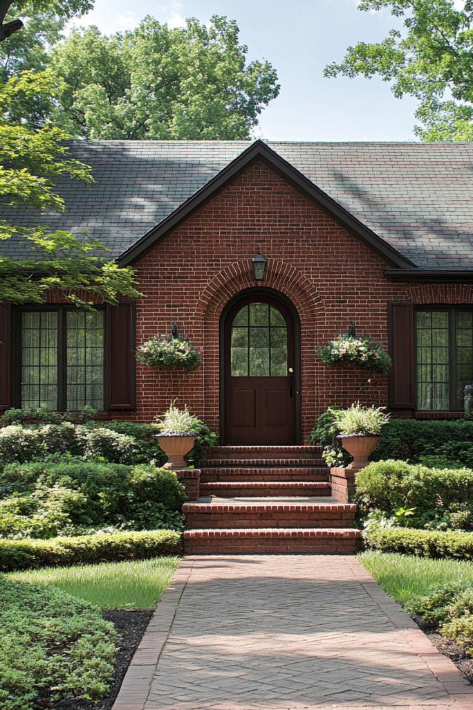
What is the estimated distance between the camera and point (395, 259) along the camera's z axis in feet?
46.3

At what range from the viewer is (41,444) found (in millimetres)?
12965

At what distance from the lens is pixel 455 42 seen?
25425 mm

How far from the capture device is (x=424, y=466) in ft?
39.1

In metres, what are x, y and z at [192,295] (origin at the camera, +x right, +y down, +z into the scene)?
(-0.75, -1.01, 14.43)

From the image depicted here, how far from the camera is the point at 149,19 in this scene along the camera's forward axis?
106 feet

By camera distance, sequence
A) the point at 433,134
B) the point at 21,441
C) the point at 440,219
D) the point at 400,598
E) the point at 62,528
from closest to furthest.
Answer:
the point at 400,598
the point at 62,528
the point at 21,441
the point at 440,219
the point at 433,134

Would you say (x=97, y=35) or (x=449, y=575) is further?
(x=97, y=35)

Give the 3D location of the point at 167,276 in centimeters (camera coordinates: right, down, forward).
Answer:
(-118, -135, 1448)

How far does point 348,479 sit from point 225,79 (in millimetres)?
23273

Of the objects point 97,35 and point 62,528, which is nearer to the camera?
point 62,528

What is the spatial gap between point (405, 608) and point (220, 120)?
81.5 feet

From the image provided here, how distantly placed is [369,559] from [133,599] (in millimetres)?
3111

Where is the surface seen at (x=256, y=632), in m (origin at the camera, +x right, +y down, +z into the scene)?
(0.16, 2.18, 6.69)

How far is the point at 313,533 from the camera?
34.6 ft

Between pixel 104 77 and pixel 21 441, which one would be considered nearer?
pixel 21 441

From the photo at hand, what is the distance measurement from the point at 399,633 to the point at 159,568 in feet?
11.2

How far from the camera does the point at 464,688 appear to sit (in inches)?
205

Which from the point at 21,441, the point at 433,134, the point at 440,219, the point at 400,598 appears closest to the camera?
the point at 400,598

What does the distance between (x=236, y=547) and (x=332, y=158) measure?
979cm

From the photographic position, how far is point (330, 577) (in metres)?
8.87

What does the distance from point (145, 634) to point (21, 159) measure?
6.35 m

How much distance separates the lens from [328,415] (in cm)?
1360
